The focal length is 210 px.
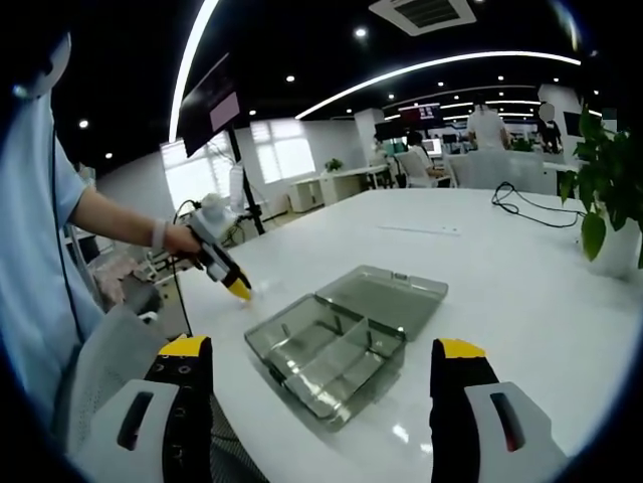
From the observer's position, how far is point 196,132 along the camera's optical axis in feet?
2.873

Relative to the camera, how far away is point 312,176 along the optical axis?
557.8 cm

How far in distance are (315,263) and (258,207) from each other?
0.704 metres

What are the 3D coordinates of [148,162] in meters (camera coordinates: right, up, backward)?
(-3.878, 1.863, -3.274)

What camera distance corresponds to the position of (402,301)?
0.877 ft

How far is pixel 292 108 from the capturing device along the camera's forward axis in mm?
4649

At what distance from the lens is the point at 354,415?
154 millimetres

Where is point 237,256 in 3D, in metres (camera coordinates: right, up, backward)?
(-0.298, -0.035, -0.707)

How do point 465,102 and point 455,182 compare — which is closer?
point 455,182

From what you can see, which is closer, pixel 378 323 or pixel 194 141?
pixel 378 323

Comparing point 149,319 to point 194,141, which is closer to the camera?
point 149,319

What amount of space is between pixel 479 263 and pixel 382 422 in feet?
1.072

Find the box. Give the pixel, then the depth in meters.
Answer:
(332, 352), 0.241 meters

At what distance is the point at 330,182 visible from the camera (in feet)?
12.730

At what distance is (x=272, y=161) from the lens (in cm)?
493.5

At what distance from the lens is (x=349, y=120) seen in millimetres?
5960

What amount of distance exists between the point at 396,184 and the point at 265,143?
10.898 ft

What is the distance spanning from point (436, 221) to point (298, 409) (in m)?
0.577
